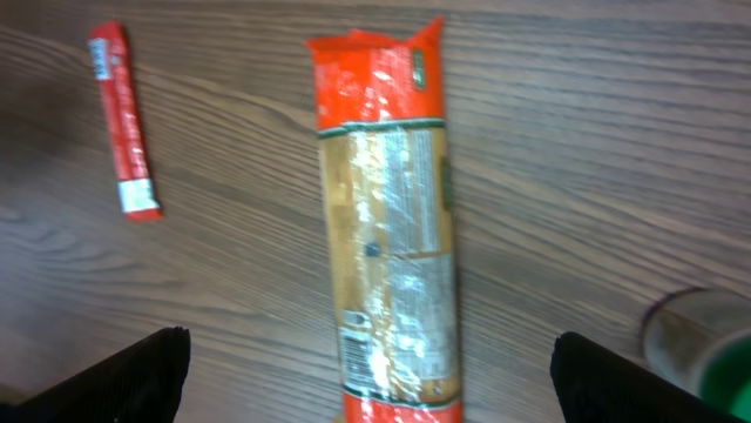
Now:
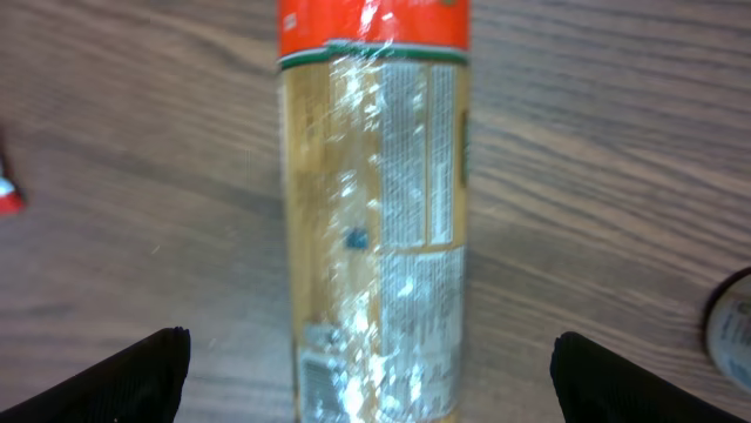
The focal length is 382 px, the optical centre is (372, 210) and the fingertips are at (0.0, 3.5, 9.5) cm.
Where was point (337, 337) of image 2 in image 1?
[363, 319]
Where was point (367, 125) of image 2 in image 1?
[373, 173]
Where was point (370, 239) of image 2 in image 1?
[380, 249]
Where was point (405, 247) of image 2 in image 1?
[404, 254]
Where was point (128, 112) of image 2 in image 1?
[226, 157]
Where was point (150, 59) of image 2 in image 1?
[241, 123]
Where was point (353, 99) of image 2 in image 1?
[362, 157]
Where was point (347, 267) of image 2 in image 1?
[367, 269]
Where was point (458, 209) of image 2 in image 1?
[442, 228]
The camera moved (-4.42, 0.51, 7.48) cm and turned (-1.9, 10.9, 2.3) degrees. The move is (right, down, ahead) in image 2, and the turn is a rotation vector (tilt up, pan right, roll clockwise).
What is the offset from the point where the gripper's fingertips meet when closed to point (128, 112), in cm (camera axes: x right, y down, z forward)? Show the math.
In image 1: (226, 157)
Lens distortion: small
Without the rotation = (226, 157) rotated by (1.9, -10.9, -2.3) degrees = (131, 146)
Parallax in y = 146 − 112 = 34 px
Pixels from centre = 146 − 210 = -64 px
Depth = (focal length × move down − pixels from centre × move ahead) ÷ parallax = (382 × 0.51 − (-64) × 7.48) ÷ 34 = (194.82 − (-478.72)) ÷ 34 = 673.54 ÷ 34 = 19.8 cm
Right of the camera ≈ -12.8 cm
Down from the camera ≈ -5.1 cm
From the fingertips = (right, down, depth) − fingertips = (-12.8, -5.1, 19.8) − (0.0, 3.5, 9.5) = (-12.8, -8.6, 10.3) cm
Would closing now pinch that exact spot? no
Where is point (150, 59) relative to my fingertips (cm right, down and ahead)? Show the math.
In image 1: (241, 123)
Lens distortion: small
Without the rotation = (241, 123) rotated by (1.9, -10.9, -2.3) degrees = (147, 108)
Parallax in y = 108 − 59 = 49 px
Pixels from centre = 108 − 210 = -102 px
Depth = (focal length × move down − pixels from centre × move ahead) ÷ parallax = (382 × 0.51 − (-102) × 7.48) ÷ 49 = (194.82 − (-762.96)) ÷ 49 = 957.78 ÷ 49 = 19.5 cm
Right of the camera = (x − centre x) × depth ÷ focal length = (150 − 372) × 19.5 ÷ 382 = -11.3 cm
Down from the camera = (y − centre y) × depth ÷ focal length = (59 − 210) × 19.5 ÷ 382 = -7.7 cm
From the fingertips = (right, down, depth) − fingertips = (-11.3, -7.7, 19.5) − (0.0, 3.5, 9.5) = (-11.3, -11.2, 10.0) cm
Would closing now pinch that exact spot? no
